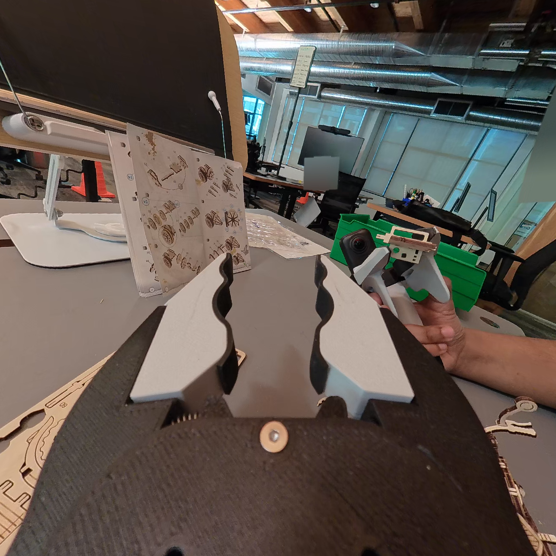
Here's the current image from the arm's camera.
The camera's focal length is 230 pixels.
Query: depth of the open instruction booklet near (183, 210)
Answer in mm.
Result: 275
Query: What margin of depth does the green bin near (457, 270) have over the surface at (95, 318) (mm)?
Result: 199
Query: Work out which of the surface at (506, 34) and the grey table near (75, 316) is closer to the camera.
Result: grey table near (75, 316)
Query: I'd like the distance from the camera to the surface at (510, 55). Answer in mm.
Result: 2970
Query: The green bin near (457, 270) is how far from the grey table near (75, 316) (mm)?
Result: 539
